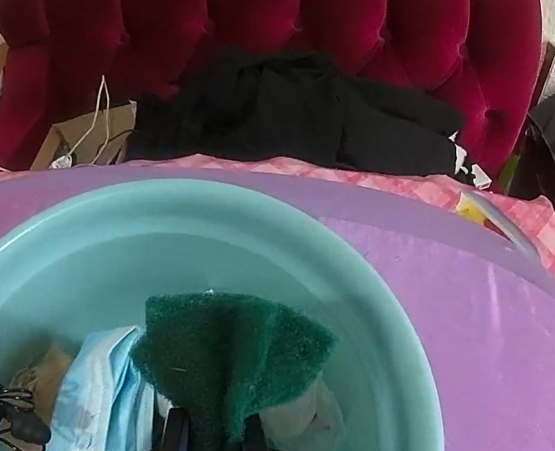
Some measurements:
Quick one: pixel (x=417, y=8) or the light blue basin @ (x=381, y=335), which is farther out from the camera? pixel (x=417, y=8)
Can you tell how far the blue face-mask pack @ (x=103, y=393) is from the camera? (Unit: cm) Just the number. 15.8
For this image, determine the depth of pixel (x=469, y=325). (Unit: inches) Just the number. 9.9
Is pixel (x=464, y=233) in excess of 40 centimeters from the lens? No
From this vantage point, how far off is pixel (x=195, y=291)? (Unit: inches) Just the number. 8.9
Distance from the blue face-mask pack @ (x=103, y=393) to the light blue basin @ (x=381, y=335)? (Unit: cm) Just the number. 12.9
